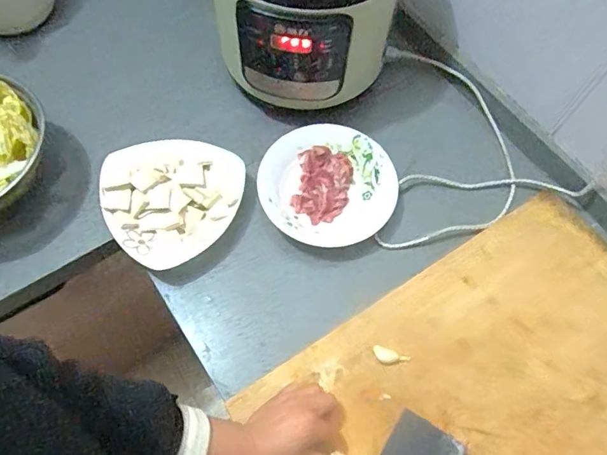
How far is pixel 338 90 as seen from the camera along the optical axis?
680 millimetres

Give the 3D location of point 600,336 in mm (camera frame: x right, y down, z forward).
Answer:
(379, 139, 597)

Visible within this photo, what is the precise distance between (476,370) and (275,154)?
395 millimetres

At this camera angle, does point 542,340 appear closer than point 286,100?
Yes

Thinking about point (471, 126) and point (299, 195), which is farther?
point (471, 126)

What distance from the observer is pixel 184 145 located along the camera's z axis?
0.67m

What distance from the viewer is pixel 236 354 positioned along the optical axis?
1.981 feet

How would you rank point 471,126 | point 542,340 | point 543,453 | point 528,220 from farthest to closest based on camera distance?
point 471,126, point 528,220, point 542,340, point 543,453

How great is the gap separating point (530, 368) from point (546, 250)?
0.17m

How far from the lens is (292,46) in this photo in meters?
0.60

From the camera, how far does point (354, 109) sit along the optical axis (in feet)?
2.50

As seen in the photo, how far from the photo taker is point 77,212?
676 millimetres

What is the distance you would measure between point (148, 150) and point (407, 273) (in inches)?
15.81

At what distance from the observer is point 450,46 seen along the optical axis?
778mm

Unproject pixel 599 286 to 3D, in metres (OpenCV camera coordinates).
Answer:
(0.397, 0.080, 0.627)

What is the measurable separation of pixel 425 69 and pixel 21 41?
70.7cm

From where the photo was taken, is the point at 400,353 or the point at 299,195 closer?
the point at 400,353

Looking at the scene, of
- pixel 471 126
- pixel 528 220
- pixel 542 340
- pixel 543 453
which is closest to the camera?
pixel 543 453

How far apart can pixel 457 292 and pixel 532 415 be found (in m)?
0.17

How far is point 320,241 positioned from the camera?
643mm

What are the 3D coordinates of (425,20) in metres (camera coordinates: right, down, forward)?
(0.201, -0.342, 0.772)

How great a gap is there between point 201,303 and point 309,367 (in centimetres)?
16.7

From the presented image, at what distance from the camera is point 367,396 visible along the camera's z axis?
56.5 centimetres
